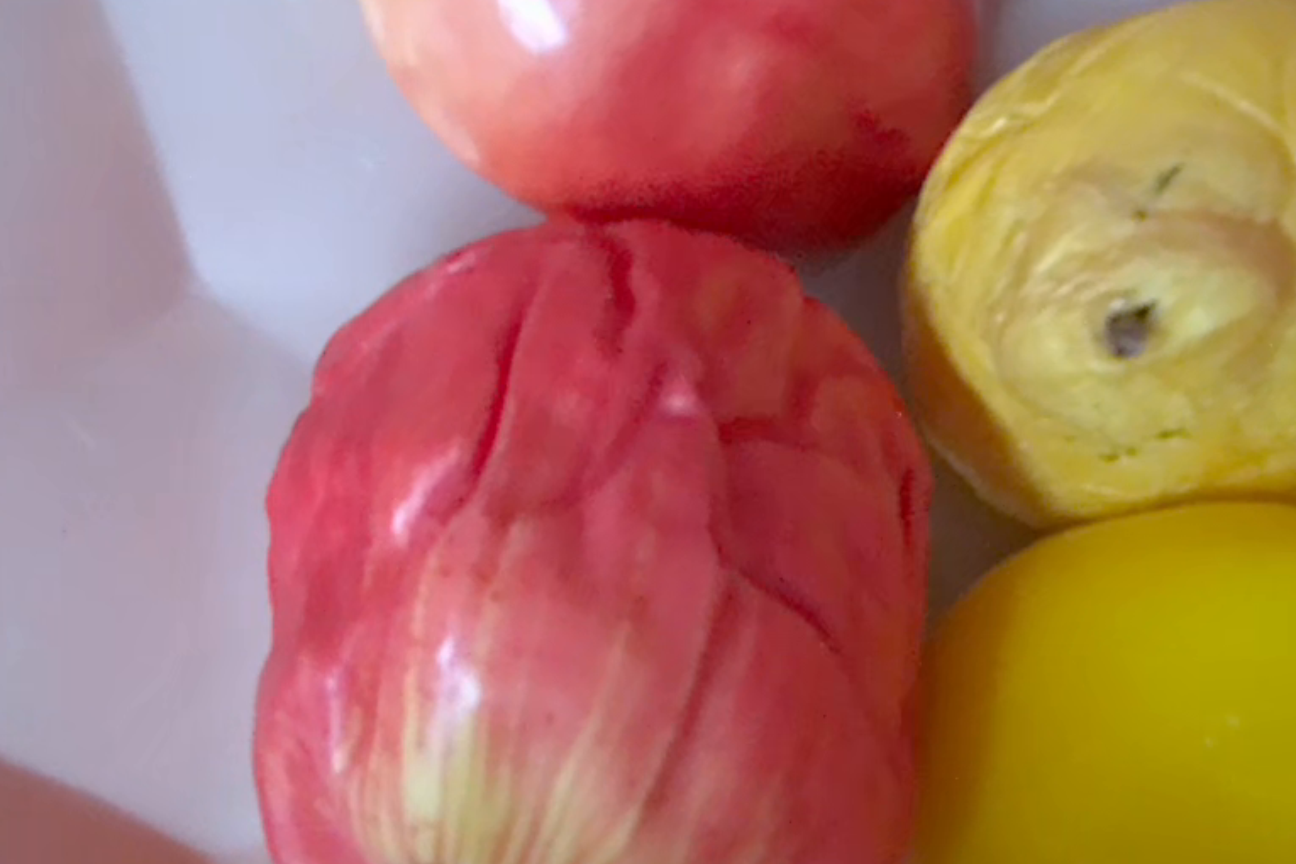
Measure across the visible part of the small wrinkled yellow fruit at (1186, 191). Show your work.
Actual size ≈ 4.5 cm
Opposite edges: (1172, 7), (1211, 496)
Size in the image = √((1211 − 1172)² + (496 − 7)²) = 491 px
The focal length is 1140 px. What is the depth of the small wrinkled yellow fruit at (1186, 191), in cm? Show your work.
Depth = focal length × actual size ÷ size in the image = 1140 × 4.5 ÷ 491 = 10.4 cm
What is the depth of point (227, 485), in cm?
14.6
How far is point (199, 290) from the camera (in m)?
0.15
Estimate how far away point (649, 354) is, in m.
0.09
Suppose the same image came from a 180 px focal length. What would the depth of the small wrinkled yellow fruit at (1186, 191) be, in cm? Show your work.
Depth = focal length × actual size ÷ size in the image = 180 × 4.5 ÷ 491 = 1.6 cm
